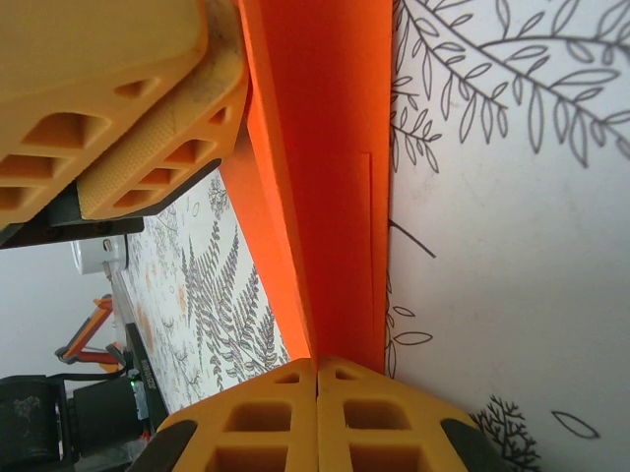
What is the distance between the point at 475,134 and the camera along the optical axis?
0.06 m

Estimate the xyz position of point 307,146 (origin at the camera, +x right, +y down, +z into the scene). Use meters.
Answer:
(-0.002, -0.018, 0.079)

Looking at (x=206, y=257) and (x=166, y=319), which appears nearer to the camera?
(x=206, y=257)

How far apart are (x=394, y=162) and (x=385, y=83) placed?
15 mm

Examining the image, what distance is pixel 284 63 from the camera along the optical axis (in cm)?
7.6

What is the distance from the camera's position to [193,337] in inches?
8.86

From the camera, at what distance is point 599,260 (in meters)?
0.05

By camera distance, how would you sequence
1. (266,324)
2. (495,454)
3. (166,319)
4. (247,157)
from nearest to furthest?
1. (495,454)
2. (247,157)
3. (266,324)
4. (166,319)

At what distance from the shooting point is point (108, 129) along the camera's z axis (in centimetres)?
6.9

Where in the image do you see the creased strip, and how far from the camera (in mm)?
[335,147], 78 mm

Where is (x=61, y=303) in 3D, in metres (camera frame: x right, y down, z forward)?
(-0.500, 0.134, 0.755)

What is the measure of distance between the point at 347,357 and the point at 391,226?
0.03 metres

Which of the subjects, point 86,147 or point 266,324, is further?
point 266,324

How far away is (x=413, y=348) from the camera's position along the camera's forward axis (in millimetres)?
78

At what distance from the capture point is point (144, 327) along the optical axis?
0.39 metres

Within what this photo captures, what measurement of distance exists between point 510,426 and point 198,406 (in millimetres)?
53

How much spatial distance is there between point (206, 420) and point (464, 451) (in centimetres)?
4.1

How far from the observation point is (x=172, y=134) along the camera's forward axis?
80 millimetres
